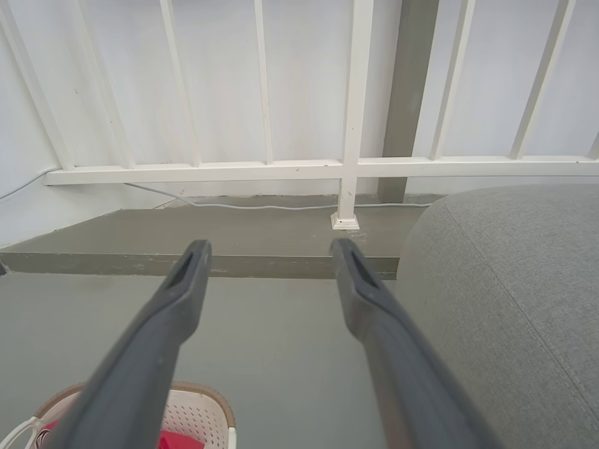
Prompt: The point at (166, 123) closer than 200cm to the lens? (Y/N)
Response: Y

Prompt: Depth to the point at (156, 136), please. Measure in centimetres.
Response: 97.4

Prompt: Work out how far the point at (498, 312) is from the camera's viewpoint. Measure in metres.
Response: 0.329

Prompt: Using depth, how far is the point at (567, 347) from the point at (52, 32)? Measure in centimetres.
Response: 110.4

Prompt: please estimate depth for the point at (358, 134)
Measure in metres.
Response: 0.741

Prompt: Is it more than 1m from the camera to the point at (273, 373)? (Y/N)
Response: N

